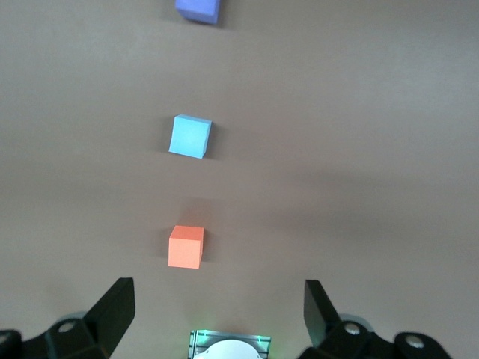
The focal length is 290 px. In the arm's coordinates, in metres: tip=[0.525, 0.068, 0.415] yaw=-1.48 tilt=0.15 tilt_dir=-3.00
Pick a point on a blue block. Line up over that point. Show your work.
Blue block: at (190, 134)
Where the gripper would land: (231, 154)
Offset right in the image: about -0.068 m
Offset up in the image: about 0.045 m
Image right, in the arm's axes = (cos(yaw), sin(yaw)) = (cos(-1.48), sin(-1.48)) = (0.091, -0.996)
Image up, in the arm's axes = (-sin(yaw), cos(yaw)) = (0.996, 0.091)
Move = offset right * image right + offset up * image up = -0.068 * (0.091, -0.996) + 0.045 * (0.996, 0.091) = (0.039, 0.072) m
Goal = tip + move = (0.525, 0.068) + (0.039, 0.072) = (0.564, 0.140) m
Length of the move = sqrt(0.039^2 + 0.072^2) = 0.082 m
Lined up already (within 0.02 m)? 0.082 >= 0.02, so no
